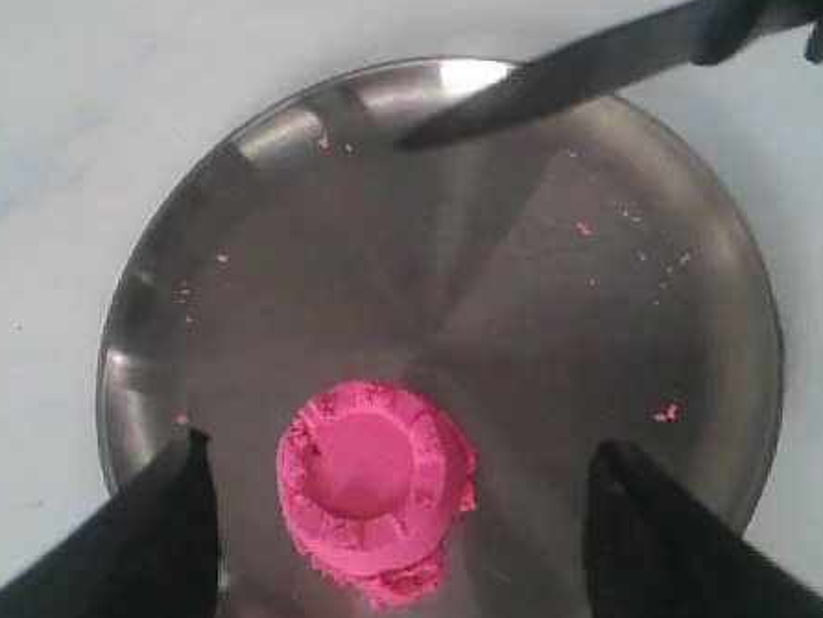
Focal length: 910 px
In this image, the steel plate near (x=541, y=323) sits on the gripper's right.
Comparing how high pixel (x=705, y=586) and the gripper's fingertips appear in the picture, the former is lower.
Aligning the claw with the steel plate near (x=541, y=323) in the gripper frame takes 6 centimeters to the right and 8 centimeters down.
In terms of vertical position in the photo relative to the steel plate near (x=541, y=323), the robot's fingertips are further down.
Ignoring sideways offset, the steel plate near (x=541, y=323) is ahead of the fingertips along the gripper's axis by 23 centimeters.
